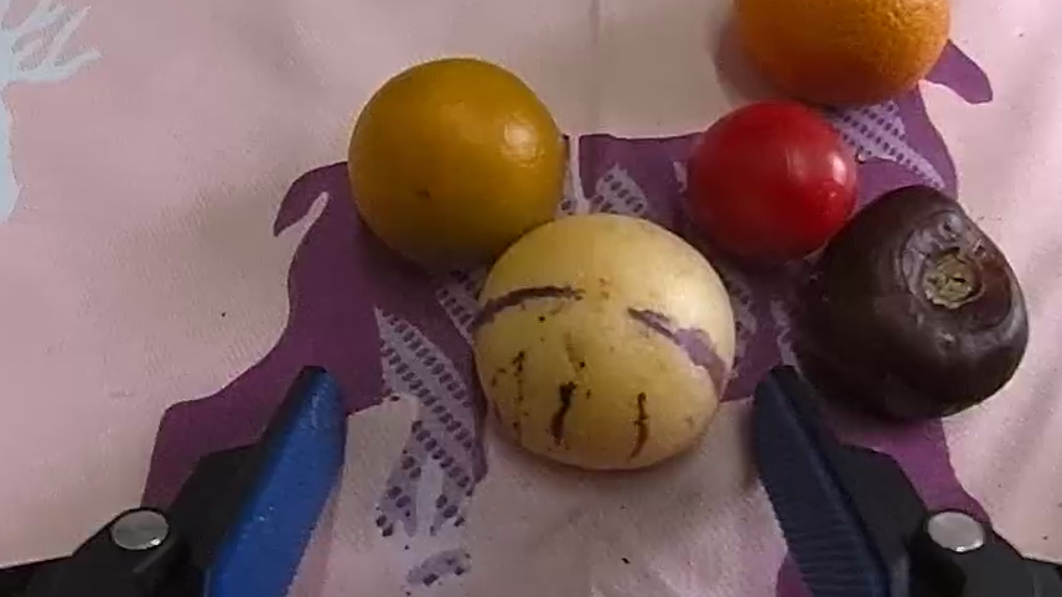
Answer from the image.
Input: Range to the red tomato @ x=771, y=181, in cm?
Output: Approximately 12.3 centimeters.
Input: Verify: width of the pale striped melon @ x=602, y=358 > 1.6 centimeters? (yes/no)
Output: Yes
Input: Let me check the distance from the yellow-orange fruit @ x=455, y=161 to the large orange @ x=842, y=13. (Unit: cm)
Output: Roughly 7.7 centimeters in a straight line.
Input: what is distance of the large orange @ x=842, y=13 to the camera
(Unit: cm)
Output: Somewhere near 13.4 centimeters.
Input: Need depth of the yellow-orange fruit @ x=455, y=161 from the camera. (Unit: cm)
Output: Roughly 11.7 centimeters.
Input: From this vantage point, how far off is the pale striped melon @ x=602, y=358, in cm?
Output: Roughly 10.1 centimeters.
